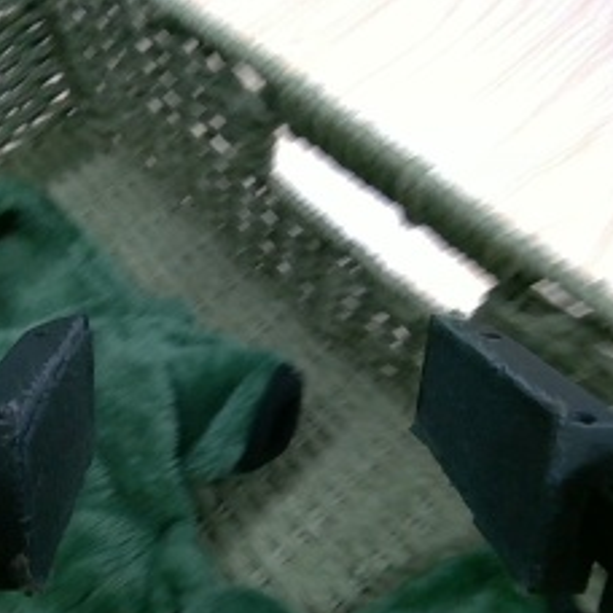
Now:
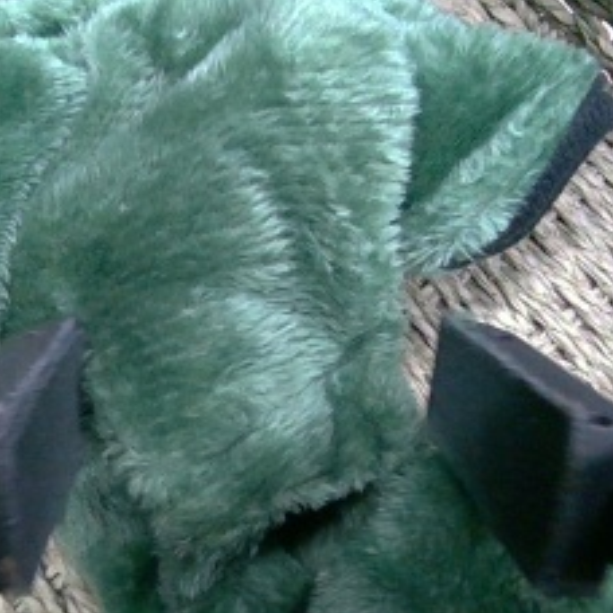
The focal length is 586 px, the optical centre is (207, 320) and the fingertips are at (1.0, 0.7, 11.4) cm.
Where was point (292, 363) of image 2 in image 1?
[122, 546]
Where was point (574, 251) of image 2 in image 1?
[298, 485]
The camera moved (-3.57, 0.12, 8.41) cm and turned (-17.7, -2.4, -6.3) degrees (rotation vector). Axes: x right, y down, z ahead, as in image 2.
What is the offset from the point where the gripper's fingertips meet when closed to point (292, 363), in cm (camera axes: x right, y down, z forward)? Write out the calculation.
Same point in image 1: (122, 546)
Lens distortion: small
With the camera's turn undone = (122, 546) rotated by (17.7, 2.4, 6.3) degrees = (139, 346)
Parallax in x = 139 - 292 = -153 px
Pixels from centre = 139 - 207 = -68 px
Depth = (focal length * move right - pixels from centre * move ahead) / parallax = (586 * (-3.57) - (-68) * 8.41) / (-153) = (-2092.02 - (-571.88)) / (-153) = -1520.14 / (-153) = 9.9 cm
Right of the camera = (x - centre x) * depth / focal length = (292 - 207) * 9.9 / 586 = 1.4 cm
Down from the camera = (y - centre y) * depth / focal length = (363 - 320) * 9.9 / 586 = 0.7 cm
Offset = (right, down, depth) - fingertips = (1.4, 0.7, 9.9) - (1.0, 0.7, 11.4) = (0.4, 0.0, -1.5) cm
If I closed now, would that point be between the fingertips? yes
